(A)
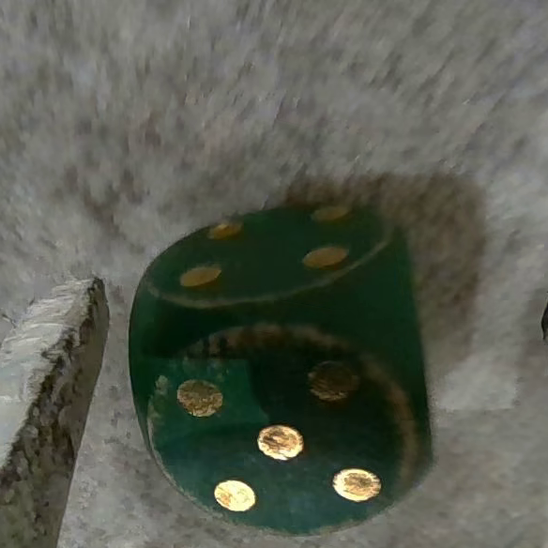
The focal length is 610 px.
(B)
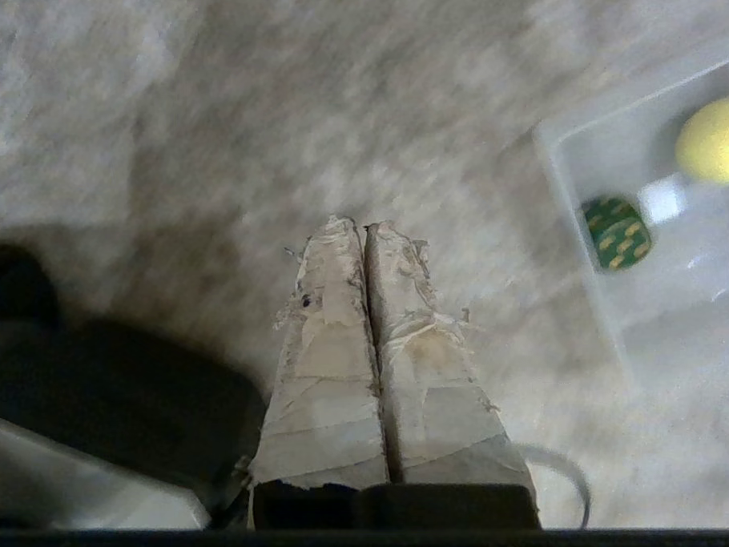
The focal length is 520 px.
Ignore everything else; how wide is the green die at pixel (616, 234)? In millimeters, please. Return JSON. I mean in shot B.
{"result_mm": 45}
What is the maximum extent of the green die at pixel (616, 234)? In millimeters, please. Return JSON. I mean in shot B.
{"result_mm": 64}
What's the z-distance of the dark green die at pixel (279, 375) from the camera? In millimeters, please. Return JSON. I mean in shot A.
{"result_mm": 96}
